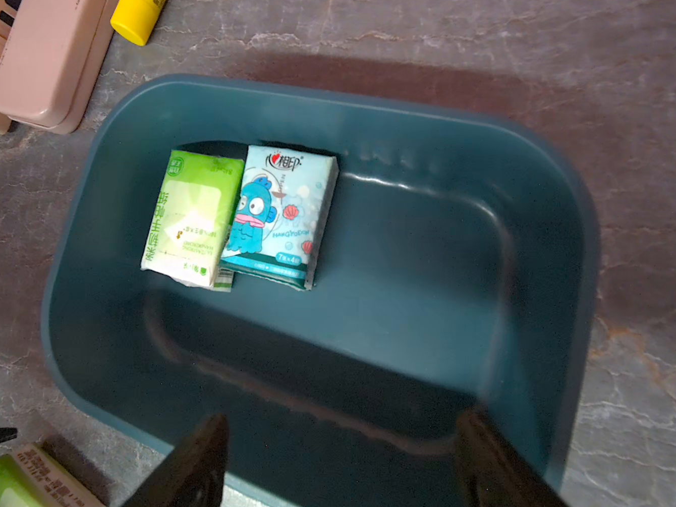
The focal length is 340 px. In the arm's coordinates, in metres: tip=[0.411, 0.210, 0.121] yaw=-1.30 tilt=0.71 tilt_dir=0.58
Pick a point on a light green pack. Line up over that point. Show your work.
Light green pack: at (200, 187)
Going straight down, the gripper lands at: (383, 375)
Offset right in the image: about -0.103 m
Offset up in the image: about 0.100 m
Image right, in the arm's axes = (cos(yaw), sin(yaw)) = (cos(-1.30), sin(-1.30)) = (0.267, -0.964)
Image up, in the arm's axes = (-sin(yaw), cos(yaw)) = (0.964, 0.267)
Move = offset right * image right + offset up * image up = -0.103 * (0.267, -0.964) + 0.100 * (0.964, 0.267) = (0.069, 0.126) m
Goal = tip + move = (0.411, 0.210) + (0.069, 0.126) = (0.480, 0.336) m
Distance to move = sqrt(0.069^2 + 0.126^2) = 0.144 m
Lined up to begin with (within 0.02 m)? 0.144 >= 0.02, so no
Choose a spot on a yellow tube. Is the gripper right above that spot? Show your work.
Yellow tube: at (132, 29)
Going straight down, the gripper lands at: (383, 375)
Offset right in the image: about -0.182 m
Offset up in the image: about 0.228 m
Image right, in the arm's axes = (cos(yaw), sin(yaw)) = (cos(-1.30), sin(-1.30)) = (0.267, -0.964)
Image up, in the arm's axes = (-sin(yaw), cos(yaw)) = (0.964, 0.267)
Move = offset right * image right + offset up * image up = -0.182 * (0.267, -0.964) + 0.228 * (0.964, 0.267) = (0.171, 0.236) m
Goal = tip + move = (0.411, 0.210) + (0.171, 0.236) = (0.582, 0.446) m
Distance to move = sqrt(0.171^2 + 0.236^2) = 0.291 m
Lined up (within 0.02 m)? 0.291 >= 0.02, so no
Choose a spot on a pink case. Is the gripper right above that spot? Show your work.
Pink case: at (58, 40)
Going straight down, the gripper lands at: (383, 375)
Offset right in the image: about -0.237 m
Offset up in the image: about 0.220 m
Image right, in the arm's axes = (cos(yaw), sin(yaw)) = (cos(-1.30), sin(-1.30)) = (0.267, -0.964)
Image up, in the arm's axes = (-sin(yaw), cos(yaw)) = (0.964, 0.267)
Move = offset right * image right + offset up * image up = -0.237 * (0.267, -0.964) + 0.220 * (0.964, 0.267) = (0.149, 0.287) m
Goal = tip + move = (0.411, 0.210) + (0.149, 0.287) = (0.560, 0.497) m
Distance to move = sqrt(0.149^2 + 0.287^2) = 0.323 m
Lined up (within 0.02 m)? 0.323 >= 0.02, so no
